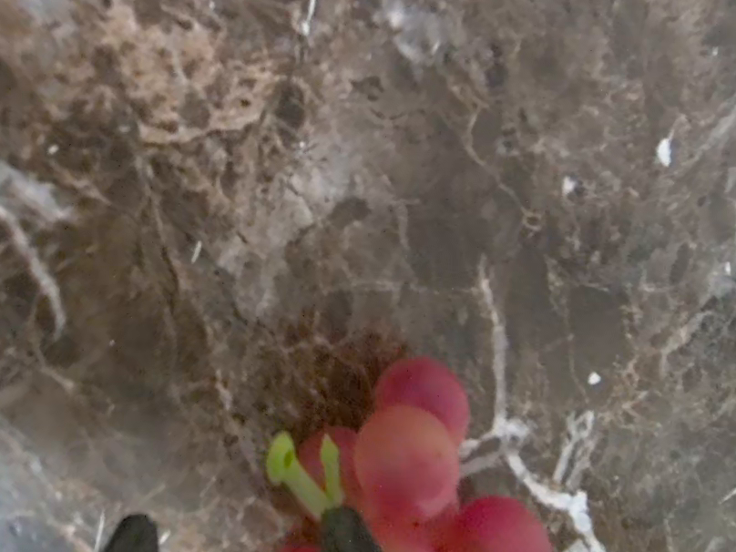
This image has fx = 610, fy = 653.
Measured from the camera, pixel (500, 367) is 15.9 cm away.
From the look of it, pixel (526, 15) is 12.6 cm from the camera.
The scene depth at pixel (635, 468) is 20.8 cm.
From the lens, pixel (536, 97) is about 13.5 cm away.
Pixel (500, 367) lies at a distance from pixel (196, 393) of about 7.7 cm.
Pixel (196, 393) sits 11.4 cm from the camera.
The photo places pixel (158, 161) at a depth of 9.4 cm.
Pixel (35, 364) lies at roughly 9.4 cm from the camera.
